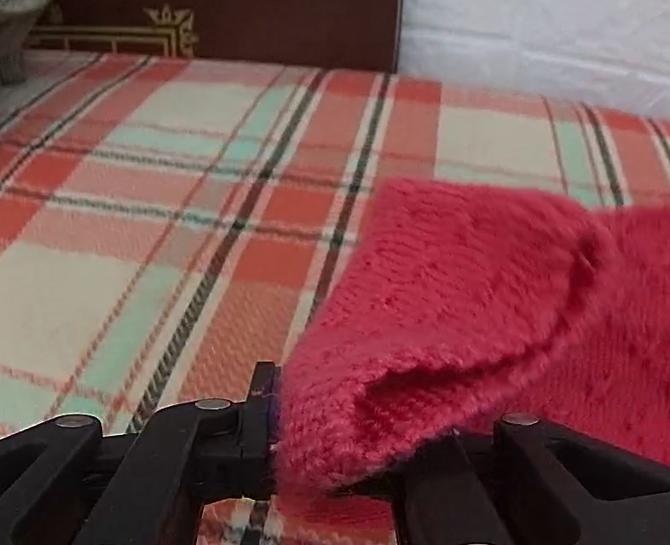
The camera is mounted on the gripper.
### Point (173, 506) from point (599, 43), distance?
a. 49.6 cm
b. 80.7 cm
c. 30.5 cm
a. 49.6 cm

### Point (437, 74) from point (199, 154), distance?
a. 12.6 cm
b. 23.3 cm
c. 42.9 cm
b. 23.3 cm

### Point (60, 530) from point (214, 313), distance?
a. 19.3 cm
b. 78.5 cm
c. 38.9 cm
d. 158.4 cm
a. 19.3 cm

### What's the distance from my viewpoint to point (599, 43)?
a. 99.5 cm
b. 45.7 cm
b. 45.7 cm

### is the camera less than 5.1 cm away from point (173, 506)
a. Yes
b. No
b. No

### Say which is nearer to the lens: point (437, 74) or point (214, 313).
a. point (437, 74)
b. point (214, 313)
b. point (214, 313)

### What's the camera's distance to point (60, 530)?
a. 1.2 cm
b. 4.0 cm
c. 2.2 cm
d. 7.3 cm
d. 7.3 cm

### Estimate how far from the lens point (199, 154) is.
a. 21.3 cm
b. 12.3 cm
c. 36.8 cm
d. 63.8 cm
c. 36.8 cm

